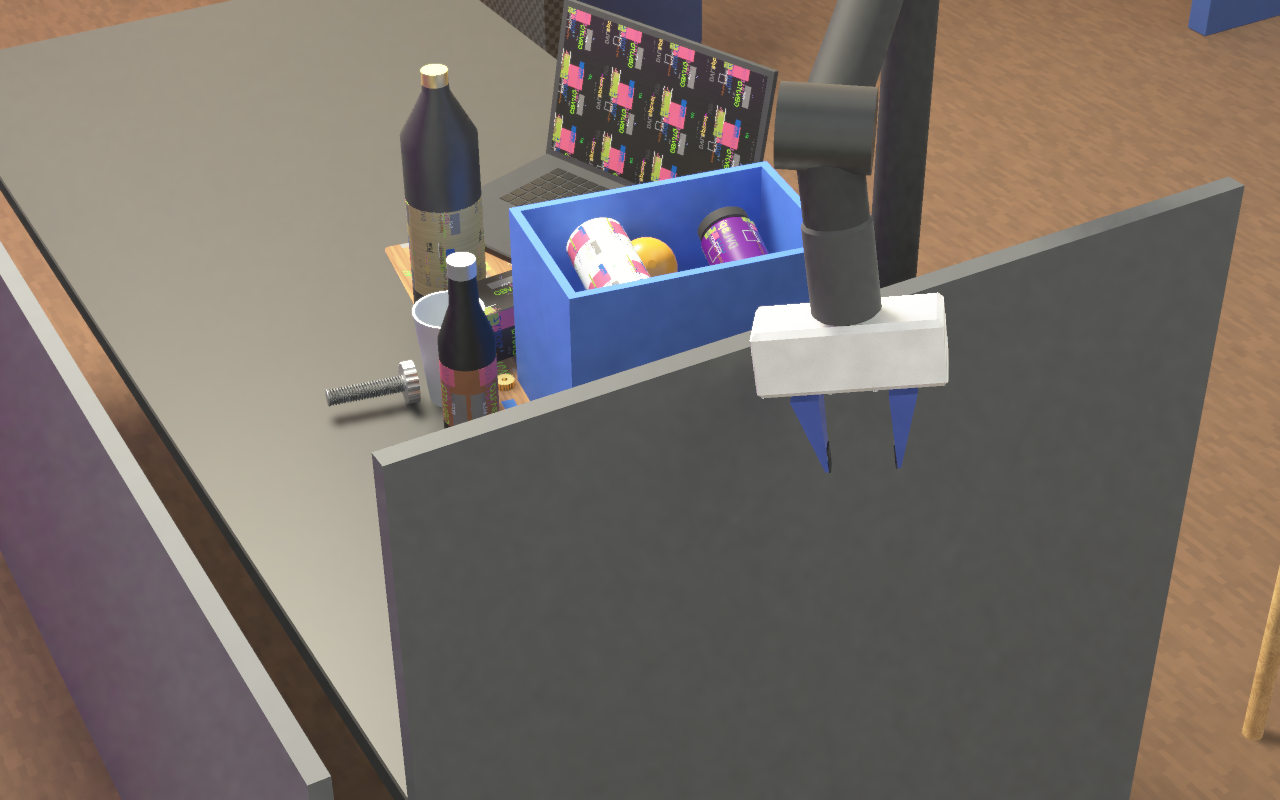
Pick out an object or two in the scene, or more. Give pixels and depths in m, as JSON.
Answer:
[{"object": "gear", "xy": [506, 382], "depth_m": 2.189}]

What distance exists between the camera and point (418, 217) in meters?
2.225

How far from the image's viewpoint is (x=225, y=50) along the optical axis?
9.722 feet

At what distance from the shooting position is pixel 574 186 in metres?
2.566

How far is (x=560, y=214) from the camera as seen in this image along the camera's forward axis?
210.1 centimetres

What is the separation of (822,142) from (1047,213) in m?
2.652

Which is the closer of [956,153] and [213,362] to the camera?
[213,362]

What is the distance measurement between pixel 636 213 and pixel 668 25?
6.776ft

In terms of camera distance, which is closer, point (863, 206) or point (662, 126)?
point (863, 206)

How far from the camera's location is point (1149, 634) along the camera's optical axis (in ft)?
6.716

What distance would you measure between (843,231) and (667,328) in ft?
1.953

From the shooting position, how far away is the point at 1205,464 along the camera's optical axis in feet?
10.561

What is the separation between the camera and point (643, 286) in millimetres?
1954

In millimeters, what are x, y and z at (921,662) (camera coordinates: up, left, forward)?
(-251, -269, 1866)

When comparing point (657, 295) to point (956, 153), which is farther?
point (956, 153)

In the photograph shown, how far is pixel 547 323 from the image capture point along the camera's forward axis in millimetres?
2030

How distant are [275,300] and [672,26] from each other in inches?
76.89

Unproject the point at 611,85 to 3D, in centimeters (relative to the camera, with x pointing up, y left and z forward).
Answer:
(40.9, 3.7, 254.1)
